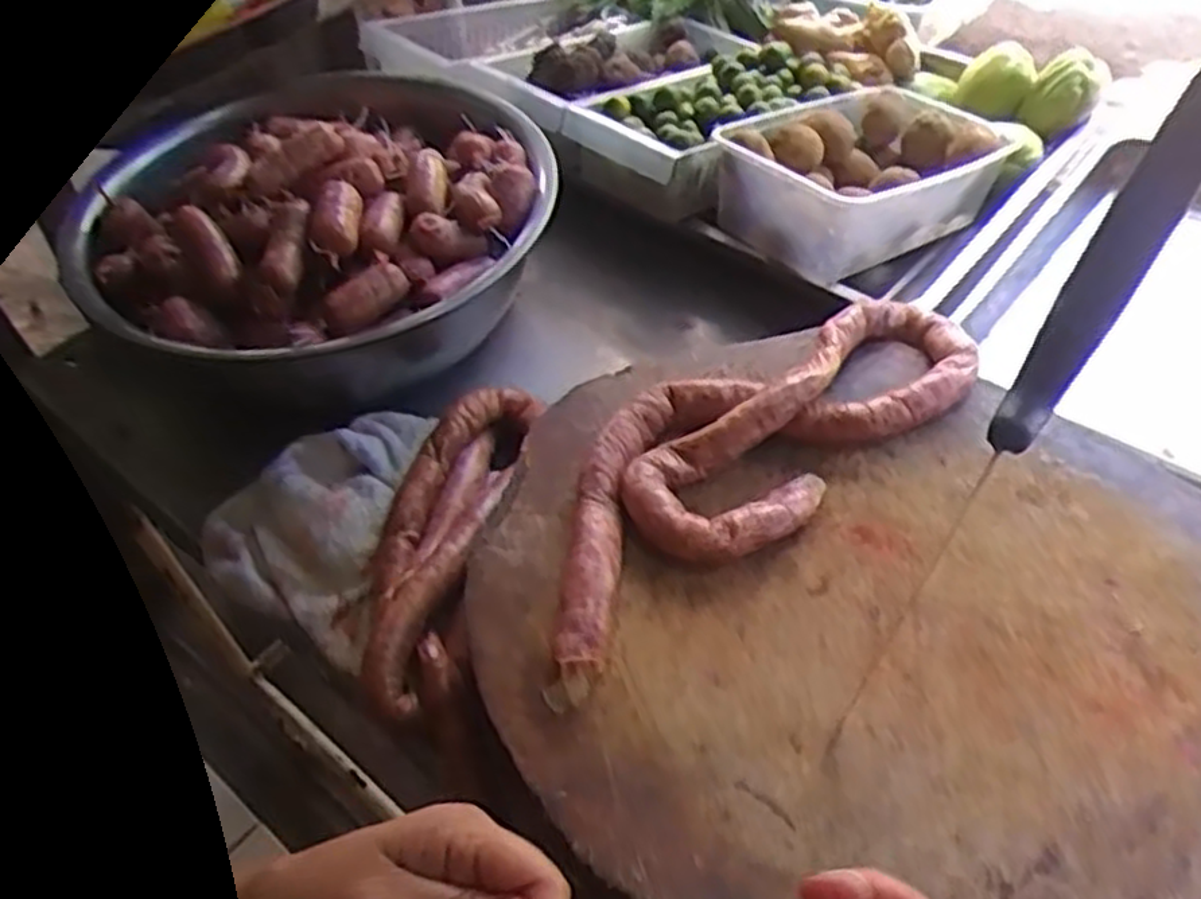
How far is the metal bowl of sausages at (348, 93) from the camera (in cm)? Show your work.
Endpoints: (56, 231), (543, 231)
Real size ≈ 39.9 cm
Size in the image = 543 - 56 = 487 px
Focal length ≈ 950 px
Depth = focal length × real size / size in the image = 950 × 39.9 / 487 = 77.8 cm
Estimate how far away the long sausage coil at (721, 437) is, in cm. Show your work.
Endpoints: (542, 694), (978, 350)
Real size ≈ 33.2 cm
Size in the image = √((978 - 542)² + (694 - 350)²) = 555 px
Depth = focal length × real size / size in the image = 950 × 33.2 / 555 = 56.8 cm
